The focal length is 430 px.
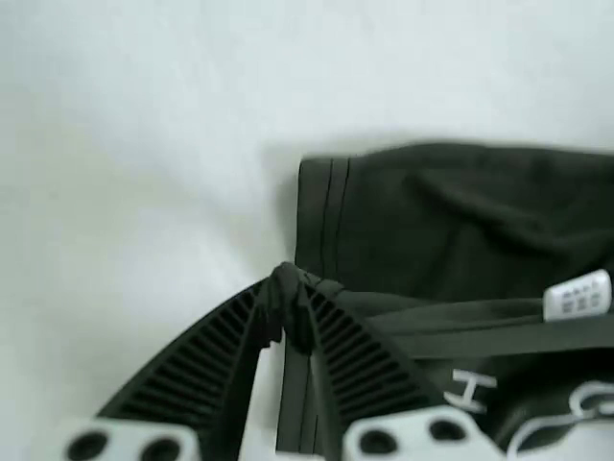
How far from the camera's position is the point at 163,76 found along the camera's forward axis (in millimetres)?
183

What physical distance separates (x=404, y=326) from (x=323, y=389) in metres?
0.069

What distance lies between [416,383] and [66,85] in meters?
0.186

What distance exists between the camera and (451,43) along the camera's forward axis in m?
0.171

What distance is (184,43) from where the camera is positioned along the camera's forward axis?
0.589ft

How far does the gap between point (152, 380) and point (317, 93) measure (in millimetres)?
131

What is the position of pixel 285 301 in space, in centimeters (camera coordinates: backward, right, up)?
(-12.7, -0.6, -2.0)

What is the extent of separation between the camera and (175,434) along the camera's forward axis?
7.2 centimetres

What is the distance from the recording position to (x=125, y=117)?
0.189 m

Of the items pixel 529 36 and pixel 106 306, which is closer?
pixel 529 36

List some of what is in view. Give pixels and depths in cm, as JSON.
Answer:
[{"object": "black shirt", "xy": [451, 220], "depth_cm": 18.0}]

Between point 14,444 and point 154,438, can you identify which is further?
point 14,444

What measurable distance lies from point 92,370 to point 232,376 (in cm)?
16.7

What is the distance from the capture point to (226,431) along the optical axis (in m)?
0.088

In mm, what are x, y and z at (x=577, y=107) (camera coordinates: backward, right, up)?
(-172, 107, 49)

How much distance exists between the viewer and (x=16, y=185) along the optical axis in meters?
0.202

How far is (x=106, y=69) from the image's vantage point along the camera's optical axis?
0.606 ft

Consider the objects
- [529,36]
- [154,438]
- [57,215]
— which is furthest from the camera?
[57,215]
